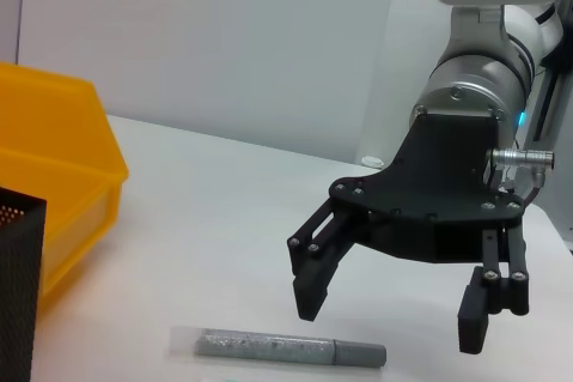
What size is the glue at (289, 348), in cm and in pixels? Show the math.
True size ≈ 13.1 cm
Edges: (170, 339), (386, 357)
Apparent size = √((386 − 170)² + (357 − 339)²) = 217 px
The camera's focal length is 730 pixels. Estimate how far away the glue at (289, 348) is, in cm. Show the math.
Distance from the camera = focal length × true size / apparent size = 730 × 13.1 / 217 = 44.1 cm
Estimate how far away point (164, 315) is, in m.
0.461
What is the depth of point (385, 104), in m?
2.525
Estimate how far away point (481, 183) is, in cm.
35.1
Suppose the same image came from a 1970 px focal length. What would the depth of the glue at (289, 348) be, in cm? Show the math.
Distance from the camera = focal length × true size / apparent size = 1970 × 13.1 / 217 = 118.9 cm
